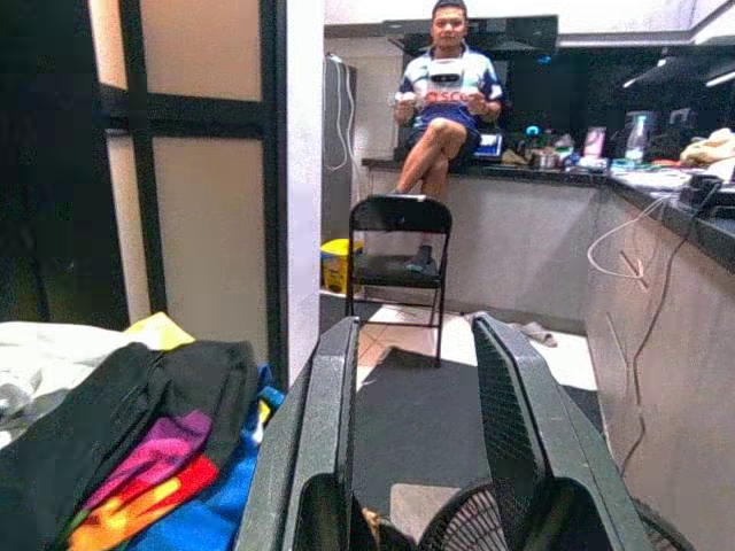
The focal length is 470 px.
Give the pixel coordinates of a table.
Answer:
(540,177)

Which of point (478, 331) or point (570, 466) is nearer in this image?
point (570, 466)

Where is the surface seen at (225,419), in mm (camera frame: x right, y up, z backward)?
(-107, -111, -345)

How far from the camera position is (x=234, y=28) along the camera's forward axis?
0.990 meters

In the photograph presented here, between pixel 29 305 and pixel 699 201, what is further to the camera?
pixel 699 201

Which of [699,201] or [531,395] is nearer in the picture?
[531,395]

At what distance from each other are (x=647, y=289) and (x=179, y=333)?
3.918 feet

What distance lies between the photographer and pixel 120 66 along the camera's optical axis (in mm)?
854

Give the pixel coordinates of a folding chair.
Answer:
[396, 257]

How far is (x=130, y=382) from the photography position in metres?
0.336

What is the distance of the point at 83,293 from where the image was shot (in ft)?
1.641

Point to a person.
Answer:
(441,98)

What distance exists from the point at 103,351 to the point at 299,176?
87.9 cm

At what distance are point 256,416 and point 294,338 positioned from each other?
3.161 ft

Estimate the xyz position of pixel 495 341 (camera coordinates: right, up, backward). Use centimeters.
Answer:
(2.5, -1.4, -9.4)

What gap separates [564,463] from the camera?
0.225 feet

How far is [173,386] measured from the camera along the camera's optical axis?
34.3cm

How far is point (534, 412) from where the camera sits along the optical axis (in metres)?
0.076

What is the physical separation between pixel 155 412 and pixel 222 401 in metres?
0.046

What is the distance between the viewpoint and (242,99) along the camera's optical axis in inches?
41.12
